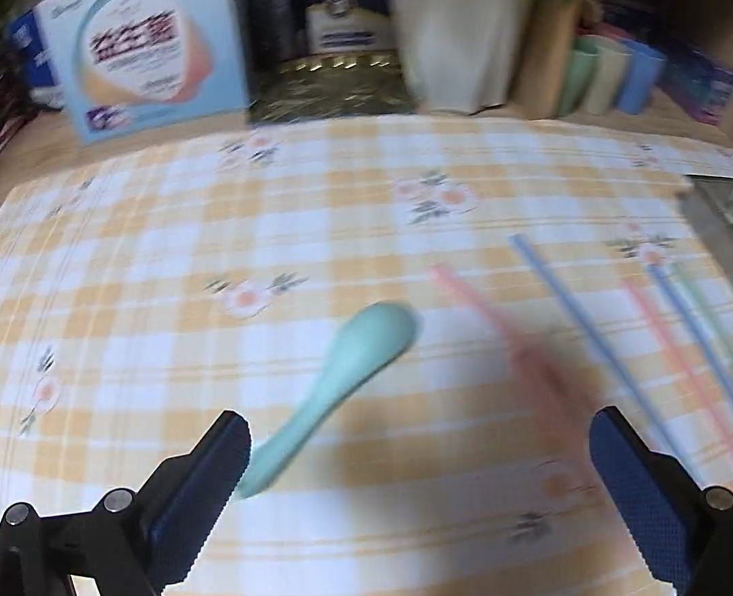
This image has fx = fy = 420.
Query: Is point [396, 408] or the desk at [161, 259] the nearer one? Format: JSON
Result: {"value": "point [396, 408]"}
Query: How far does the camera sit from the mint spoon at [345, 376], in centimetres? Format: JSON
Result: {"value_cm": 22.1}
Query: Find the depth of point [535, 78]. Report lengths in centimetres. Format: JSON
Result: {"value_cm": 40.7}
Query: Depth to point [181, 97], please. Report lengths in centimetres. Format: JSON
Result: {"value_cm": 46.1}
Query: Check whether the distance from the camera to point [317, 246] exceeds 17 centimeters. Format: JSON
Result: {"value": true}
Query: What's the spatial distance between the mint spoon at [345, 376] and point [377, 595], in centimetres? Format: JSON
Result: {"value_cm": 11.5}
Query: Farther one, point [129, 262] or point [480, 513]? Format: JSON
Result: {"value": "point [129, 262]"}
